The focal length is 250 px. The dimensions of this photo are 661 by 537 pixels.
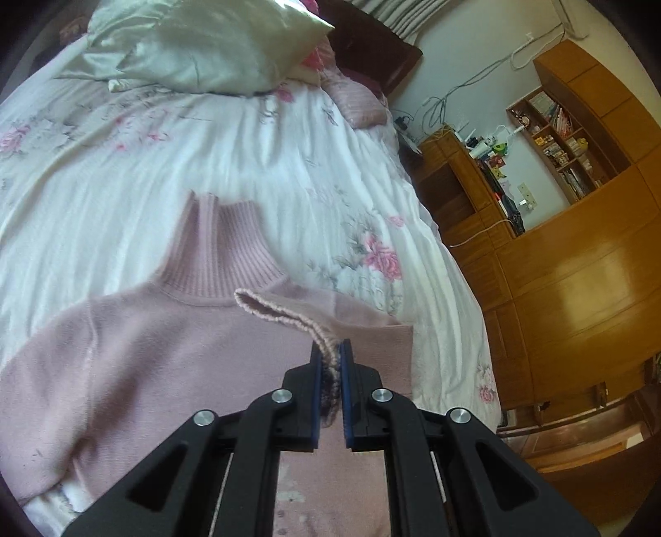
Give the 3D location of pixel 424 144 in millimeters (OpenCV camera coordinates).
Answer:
(867, -1237, 1960)

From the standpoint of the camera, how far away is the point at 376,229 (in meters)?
0.56

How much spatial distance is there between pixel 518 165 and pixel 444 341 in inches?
93.16

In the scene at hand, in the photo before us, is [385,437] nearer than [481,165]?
Yes

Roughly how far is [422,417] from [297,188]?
1.486ft

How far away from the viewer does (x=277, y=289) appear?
0.33 m

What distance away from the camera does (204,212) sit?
0.30 meters

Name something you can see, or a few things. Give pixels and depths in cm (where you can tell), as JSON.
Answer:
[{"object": "small pink ribbed cushion", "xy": [360, 103], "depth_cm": 81.5}, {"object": "pale satin pillow", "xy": [207, 46]}]

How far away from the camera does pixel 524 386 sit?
1260 mm

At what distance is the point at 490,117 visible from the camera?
1.70m

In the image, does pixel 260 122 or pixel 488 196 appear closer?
pixel 260 122

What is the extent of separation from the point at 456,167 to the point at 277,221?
1.96m

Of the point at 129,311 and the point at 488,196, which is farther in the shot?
the point at 488,196

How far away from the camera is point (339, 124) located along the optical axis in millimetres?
711

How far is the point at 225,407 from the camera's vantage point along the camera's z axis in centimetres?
25.1

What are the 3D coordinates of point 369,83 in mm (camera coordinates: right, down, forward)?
(225, -1110, 1102)

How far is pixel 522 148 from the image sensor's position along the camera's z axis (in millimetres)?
1701

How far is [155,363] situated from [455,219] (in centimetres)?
223.8
